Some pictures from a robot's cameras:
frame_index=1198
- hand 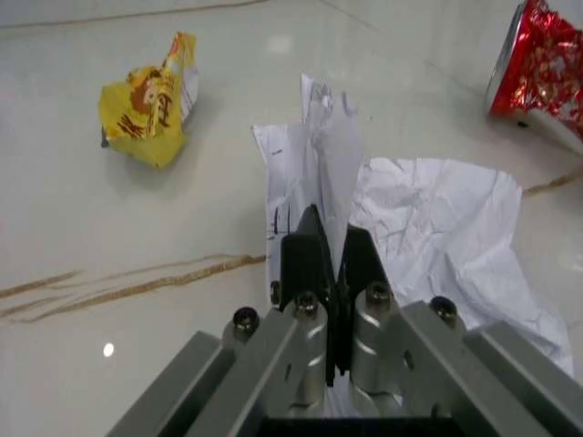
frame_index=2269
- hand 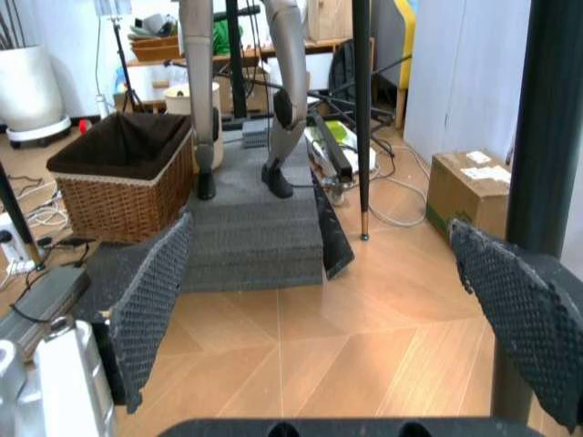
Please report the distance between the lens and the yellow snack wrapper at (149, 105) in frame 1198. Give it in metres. 0.21
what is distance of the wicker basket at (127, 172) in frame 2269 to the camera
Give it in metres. 0.91
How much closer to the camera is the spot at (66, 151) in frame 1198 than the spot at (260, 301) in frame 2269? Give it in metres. 0.72
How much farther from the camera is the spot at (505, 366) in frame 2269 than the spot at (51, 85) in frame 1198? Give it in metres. 0.05
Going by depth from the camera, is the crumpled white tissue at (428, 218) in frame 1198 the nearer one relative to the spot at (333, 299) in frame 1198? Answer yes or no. No
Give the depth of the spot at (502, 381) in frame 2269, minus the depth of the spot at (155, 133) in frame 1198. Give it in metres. 0.16
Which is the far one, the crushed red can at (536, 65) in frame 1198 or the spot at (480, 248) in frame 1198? crushed red can at (536, 65) in frame 1198
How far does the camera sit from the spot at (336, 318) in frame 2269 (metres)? 0.89
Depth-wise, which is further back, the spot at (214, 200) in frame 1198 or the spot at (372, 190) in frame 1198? spot at (214, 200) in frame 1198
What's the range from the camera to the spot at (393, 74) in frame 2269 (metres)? 2.02
